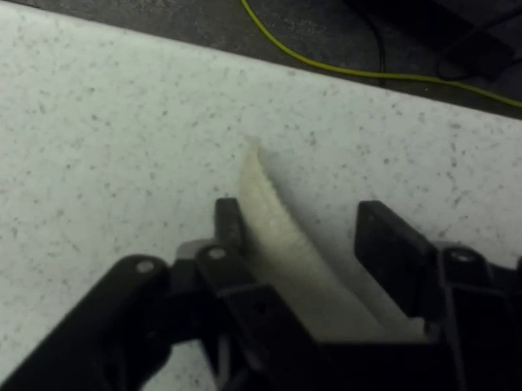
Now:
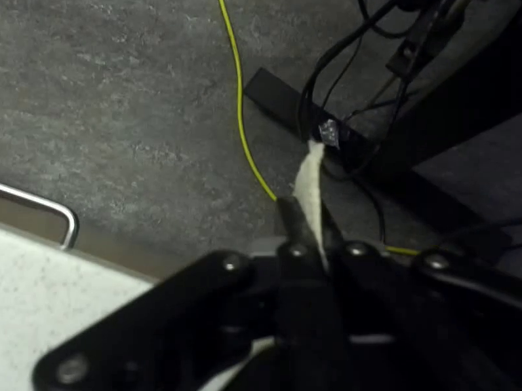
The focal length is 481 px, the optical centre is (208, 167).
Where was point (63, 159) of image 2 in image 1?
hidden
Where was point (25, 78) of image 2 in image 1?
out of view
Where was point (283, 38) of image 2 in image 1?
out of view
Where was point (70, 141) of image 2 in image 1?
out of view
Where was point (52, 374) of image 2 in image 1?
on the gripper
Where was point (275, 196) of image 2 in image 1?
[270, 35]
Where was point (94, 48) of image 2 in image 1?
out of view
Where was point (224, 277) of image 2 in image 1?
on the gripper
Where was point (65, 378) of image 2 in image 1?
on the gripper
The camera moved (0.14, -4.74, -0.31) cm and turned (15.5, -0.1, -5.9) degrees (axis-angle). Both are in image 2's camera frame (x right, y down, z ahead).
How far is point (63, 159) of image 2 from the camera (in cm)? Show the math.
Same point in image 1: hidden, so can't triangulate
Depth by eye ≈ 109.3 cm
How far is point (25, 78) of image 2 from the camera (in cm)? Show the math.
Same point in image 1: out of view, so can't triangulate
Depth by eye ≈ 113.8 cm
